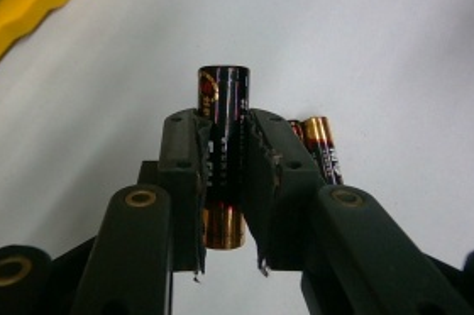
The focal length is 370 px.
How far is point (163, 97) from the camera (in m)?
0.199
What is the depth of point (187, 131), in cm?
8.4
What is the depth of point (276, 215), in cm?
7.2
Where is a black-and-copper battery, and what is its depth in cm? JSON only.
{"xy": [224, 80], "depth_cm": 8.6}
